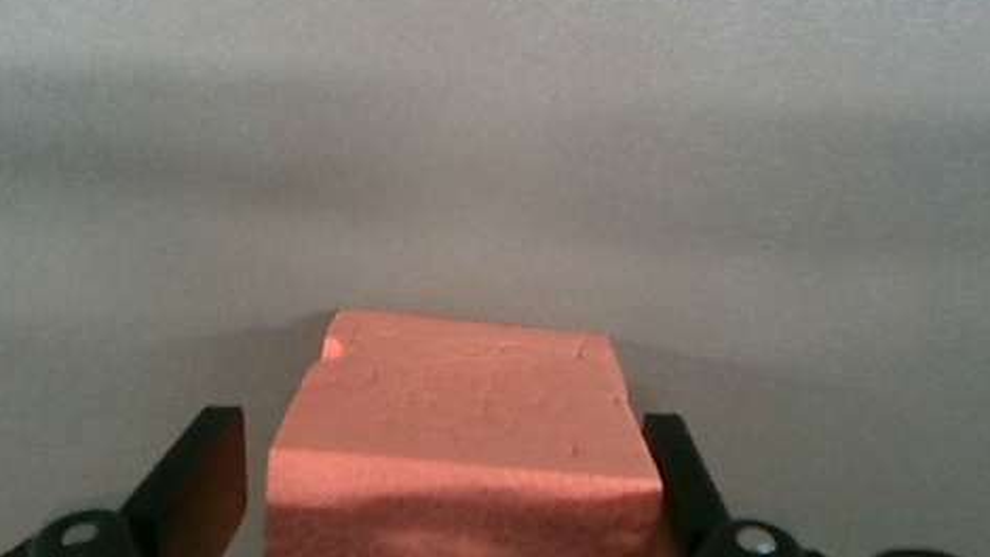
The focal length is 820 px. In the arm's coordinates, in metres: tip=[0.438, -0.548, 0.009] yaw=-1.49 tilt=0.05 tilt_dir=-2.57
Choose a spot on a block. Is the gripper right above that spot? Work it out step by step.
Block: pixel (467, 486)
Spot straight below the gripper: (442, 472)
Offset right in the image ~ 0.006 m
Offset up in the image ~ 0.021 m
Image right, in the arm's axes = (cos(yaw), sin(yaw)) = (cos(-1.49), sin(-1.49)) = (0.081, -0.997)
Image up, in the arm's axes = (-sin(yaw), cos(yaw)) = (0.997, 0.081)
Move = offset right * image right + offset up * image up = 0.006 * (0.081, -0.997) + 0.021 * (0.997, 0.081) = (0.021, -0.004) m
Goal = tip + move = (0.438, -0.548) + (0.021, -0.004) = (0.459, -0.552) m
Length of the move = sqrt(0.021**2 + (-0.004)**2) = 0.021 m
Lined up (within 0.02 m)? 0.021 >= 0.02, so no
